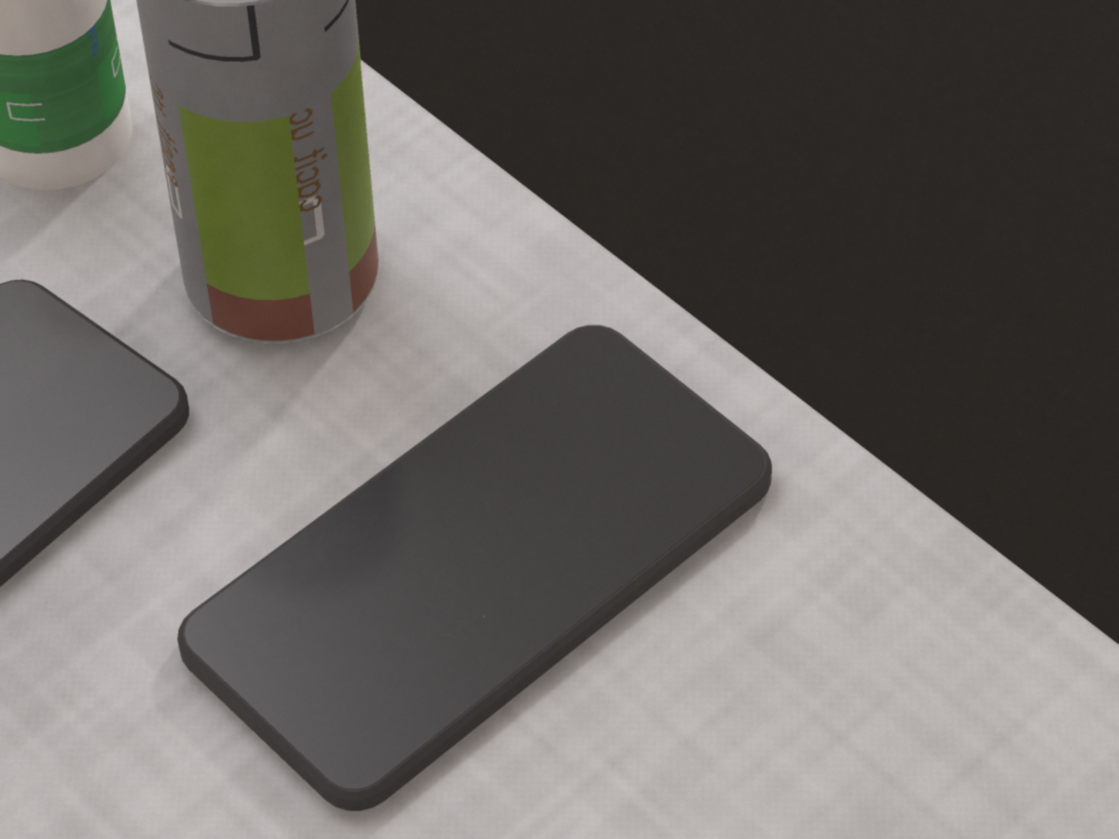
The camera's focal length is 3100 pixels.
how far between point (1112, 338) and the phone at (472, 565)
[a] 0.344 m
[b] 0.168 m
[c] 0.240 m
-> a
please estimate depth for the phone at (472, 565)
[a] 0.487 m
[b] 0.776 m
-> b
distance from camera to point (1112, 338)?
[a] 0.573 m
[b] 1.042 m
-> b
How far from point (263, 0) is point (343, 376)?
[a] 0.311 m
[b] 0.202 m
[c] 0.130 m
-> c
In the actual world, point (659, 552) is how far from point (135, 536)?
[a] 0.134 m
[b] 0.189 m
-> a
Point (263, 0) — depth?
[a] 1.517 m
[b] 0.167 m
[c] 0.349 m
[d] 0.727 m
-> d
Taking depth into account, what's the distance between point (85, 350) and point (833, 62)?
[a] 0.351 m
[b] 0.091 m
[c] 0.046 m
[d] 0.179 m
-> a
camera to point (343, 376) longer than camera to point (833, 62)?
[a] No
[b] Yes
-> a
